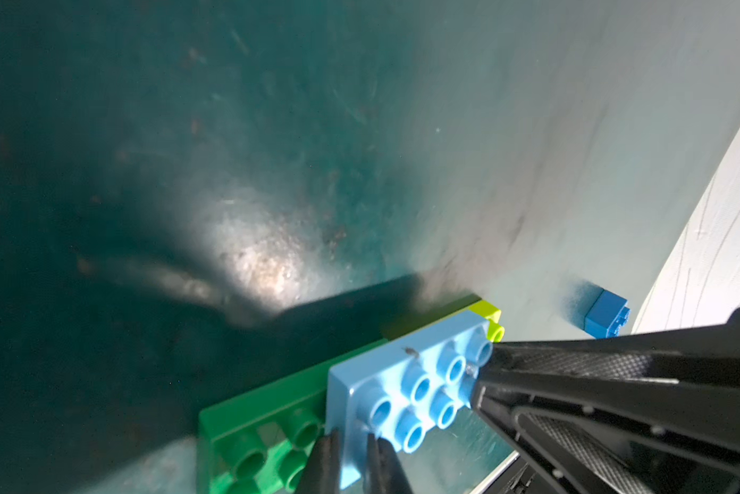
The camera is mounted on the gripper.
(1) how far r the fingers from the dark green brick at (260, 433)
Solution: The dark green brick at (260, 433) is 28 mm away.
